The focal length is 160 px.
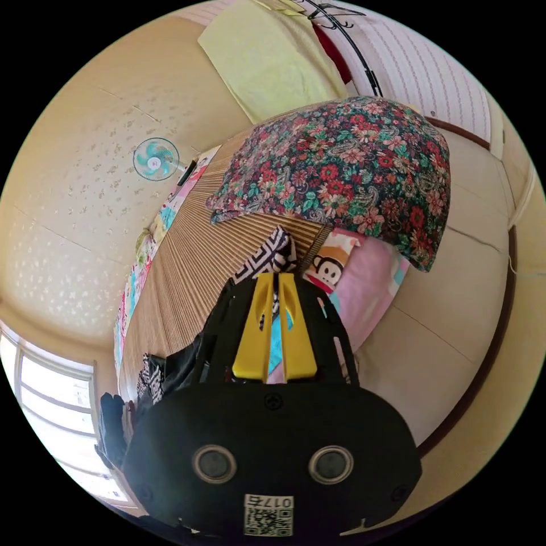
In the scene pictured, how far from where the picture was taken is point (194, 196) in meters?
0.724

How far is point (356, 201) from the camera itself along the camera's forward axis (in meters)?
0.213

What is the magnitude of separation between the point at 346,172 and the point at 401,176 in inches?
3.78

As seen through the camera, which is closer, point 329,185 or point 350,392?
point 350,392

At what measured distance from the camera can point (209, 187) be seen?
0.637 meters

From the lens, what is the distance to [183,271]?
0.507 metres

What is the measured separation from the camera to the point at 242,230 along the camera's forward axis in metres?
0.380

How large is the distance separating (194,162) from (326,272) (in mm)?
1577

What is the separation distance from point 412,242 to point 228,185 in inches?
18.96

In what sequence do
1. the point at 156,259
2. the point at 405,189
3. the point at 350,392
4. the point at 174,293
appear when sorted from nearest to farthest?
the point at 350,392, the point at 405,189, the point at 174,293, the point at 156,259

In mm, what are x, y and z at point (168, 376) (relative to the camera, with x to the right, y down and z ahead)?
(-291, 273, 337)

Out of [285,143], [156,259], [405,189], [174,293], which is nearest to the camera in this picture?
[405,189]

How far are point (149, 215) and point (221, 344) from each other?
1.903 m

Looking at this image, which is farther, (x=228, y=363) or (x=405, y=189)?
(x=405, y=189)

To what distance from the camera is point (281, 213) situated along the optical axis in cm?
31.0

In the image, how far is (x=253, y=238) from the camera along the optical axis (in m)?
0.345

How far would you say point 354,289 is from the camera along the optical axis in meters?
0.226

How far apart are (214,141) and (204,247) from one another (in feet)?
5.448

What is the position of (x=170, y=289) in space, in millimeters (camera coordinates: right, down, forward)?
(-392, 42, 538)

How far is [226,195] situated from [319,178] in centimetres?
28.7

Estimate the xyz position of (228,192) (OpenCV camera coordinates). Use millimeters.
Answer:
(-128, -246, 412)

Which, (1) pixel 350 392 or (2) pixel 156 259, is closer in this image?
(1) pixel 350 392

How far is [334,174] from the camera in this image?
0.756 ft
